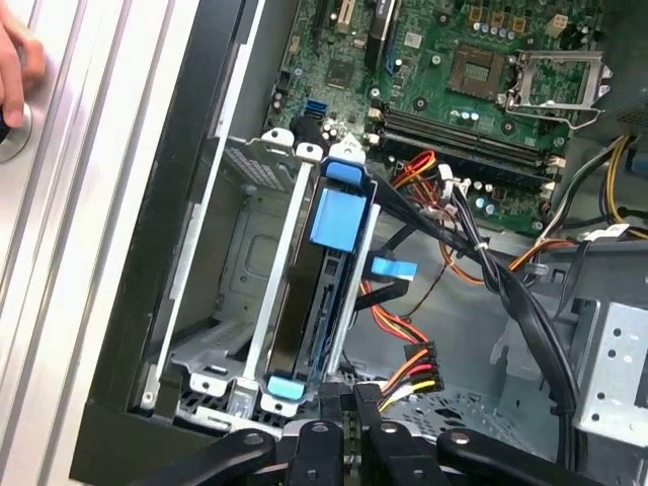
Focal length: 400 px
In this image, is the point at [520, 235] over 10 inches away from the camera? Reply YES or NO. YES
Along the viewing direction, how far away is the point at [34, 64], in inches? 13.7
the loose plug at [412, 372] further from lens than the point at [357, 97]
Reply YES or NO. NO
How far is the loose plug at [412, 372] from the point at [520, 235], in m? 0.208
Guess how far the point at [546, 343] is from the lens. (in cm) 22.0
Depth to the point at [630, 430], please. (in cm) 18.2
